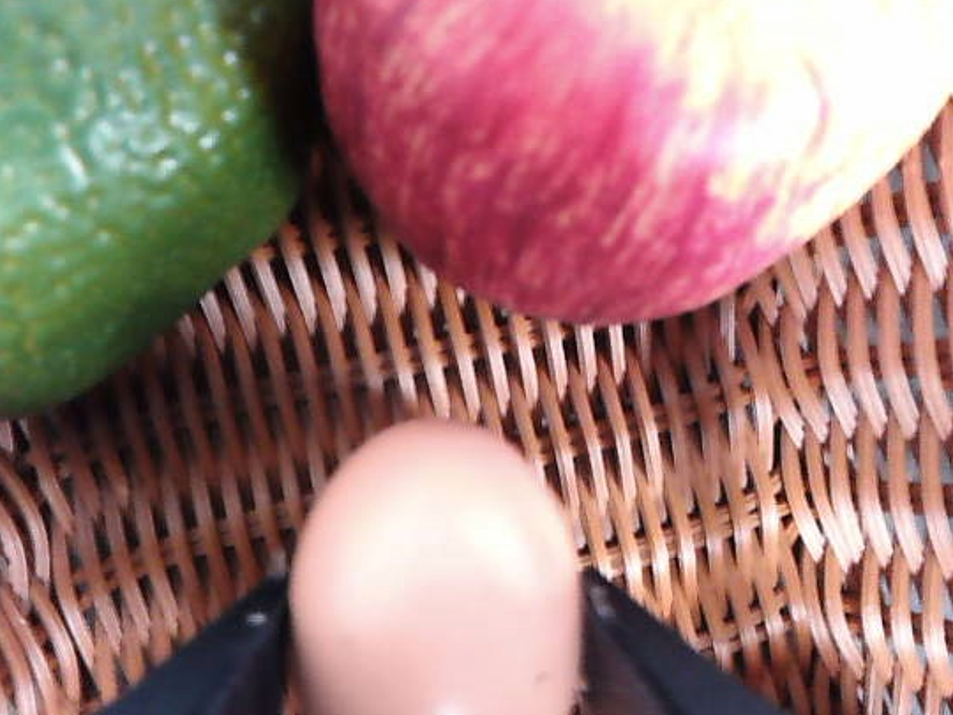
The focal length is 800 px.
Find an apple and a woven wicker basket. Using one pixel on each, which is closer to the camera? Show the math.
Apple: at (630, 127), depth ≈ 6.8 cm
Woven wicker basket: at (773, 509), depth ≈ 14.0 cm
Compare the depths: 6.8 < 14.0
Closer: apple
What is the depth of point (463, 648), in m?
0.099
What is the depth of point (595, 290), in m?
0.085
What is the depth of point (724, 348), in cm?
13.8
